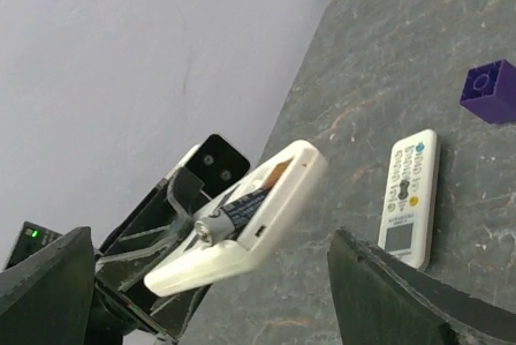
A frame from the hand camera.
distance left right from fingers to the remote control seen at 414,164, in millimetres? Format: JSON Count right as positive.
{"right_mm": 176}

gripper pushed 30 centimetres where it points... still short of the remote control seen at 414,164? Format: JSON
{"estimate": false}

